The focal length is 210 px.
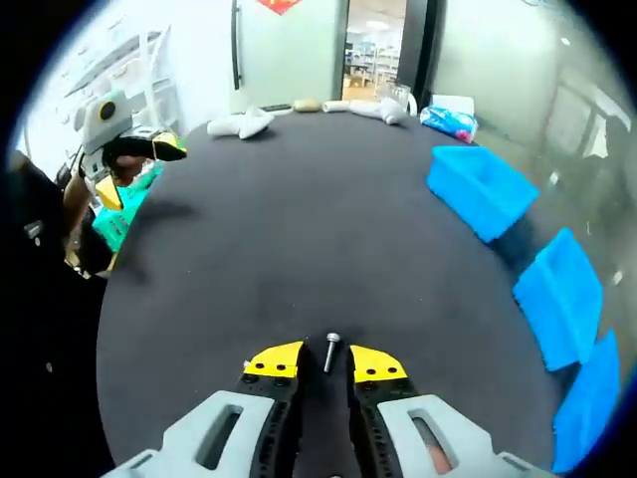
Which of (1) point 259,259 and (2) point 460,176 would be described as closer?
(1) point 259,259

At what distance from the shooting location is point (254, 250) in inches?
6.67

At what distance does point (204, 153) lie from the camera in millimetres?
288

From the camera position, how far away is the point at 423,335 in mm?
129

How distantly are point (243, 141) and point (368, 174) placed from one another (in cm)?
22.3

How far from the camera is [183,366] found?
0.340 ft

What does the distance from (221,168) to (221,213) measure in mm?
100

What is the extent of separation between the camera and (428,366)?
11.4 centimetres

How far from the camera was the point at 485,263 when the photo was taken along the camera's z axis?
0.558 feet

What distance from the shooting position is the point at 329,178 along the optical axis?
23.8 cm

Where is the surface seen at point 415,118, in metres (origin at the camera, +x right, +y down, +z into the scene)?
(0.234, -0.345, 0.460)

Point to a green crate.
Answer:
(114, 227)

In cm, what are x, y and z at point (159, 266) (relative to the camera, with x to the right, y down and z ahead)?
(-16.1, 2.0, 15.2)

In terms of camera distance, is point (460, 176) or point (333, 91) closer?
point (460, 176)

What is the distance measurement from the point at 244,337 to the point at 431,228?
19.2cm

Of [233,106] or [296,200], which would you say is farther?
[233,106]

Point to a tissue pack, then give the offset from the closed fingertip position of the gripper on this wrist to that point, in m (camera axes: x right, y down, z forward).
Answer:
(446, 120), offset (0.267, -0.351, 0.251)

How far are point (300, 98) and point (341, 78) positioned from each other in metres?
0.34

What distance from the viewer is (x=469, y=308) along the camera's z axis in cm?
14.1
